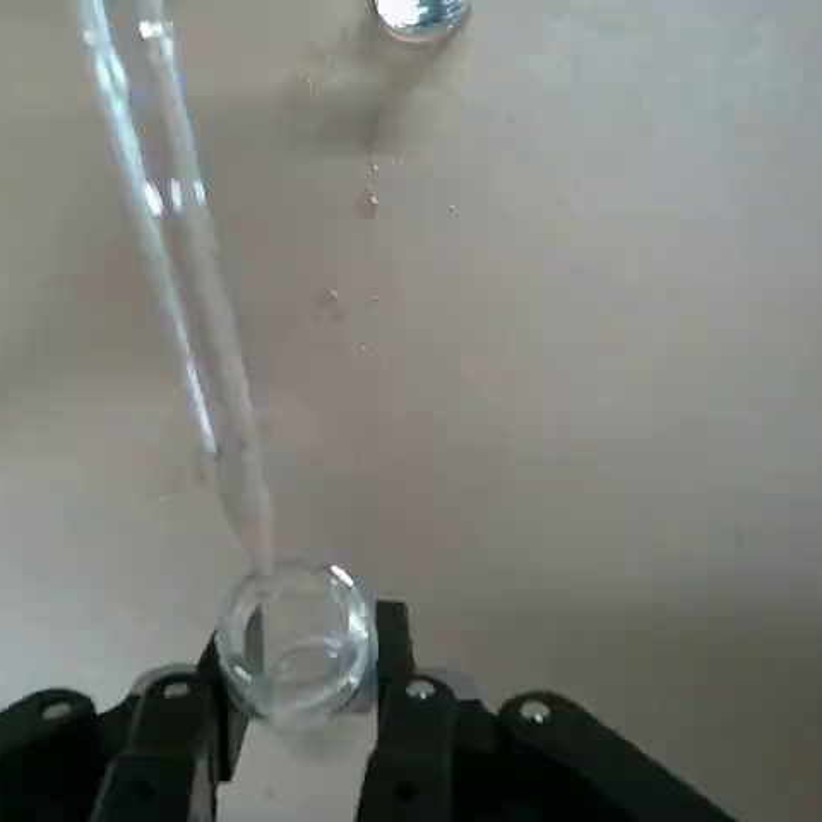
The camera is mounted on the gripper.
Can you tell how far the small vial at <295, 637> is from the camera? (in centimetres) Close to 13.4 cm.
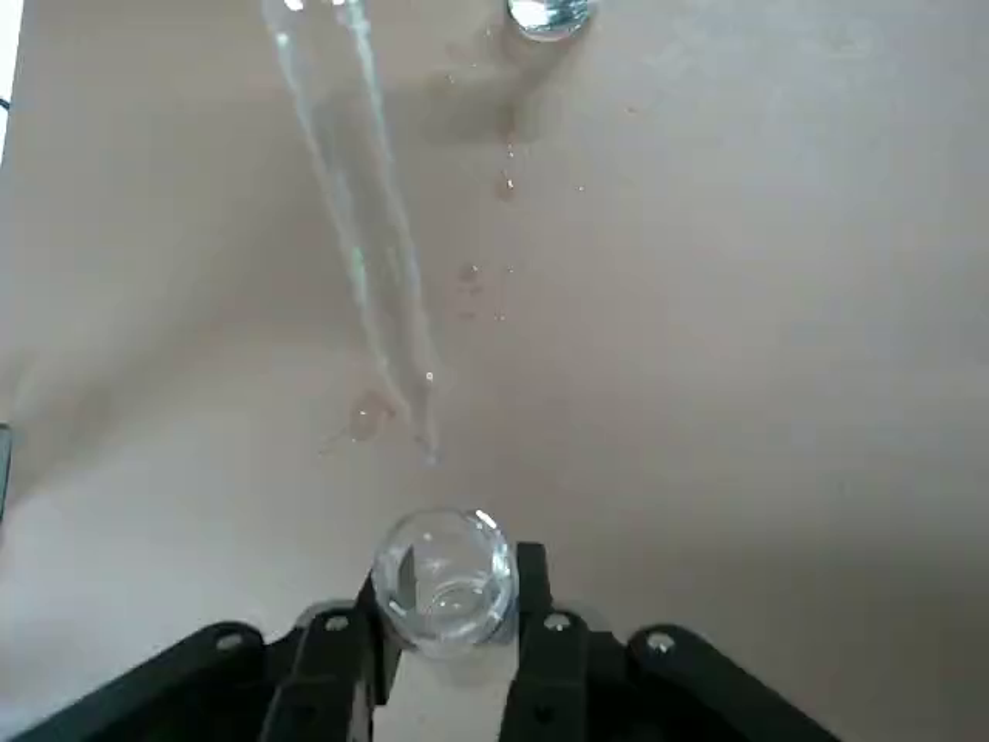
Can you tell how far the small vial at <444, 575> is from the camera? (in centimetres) Close to 13.3 cm.
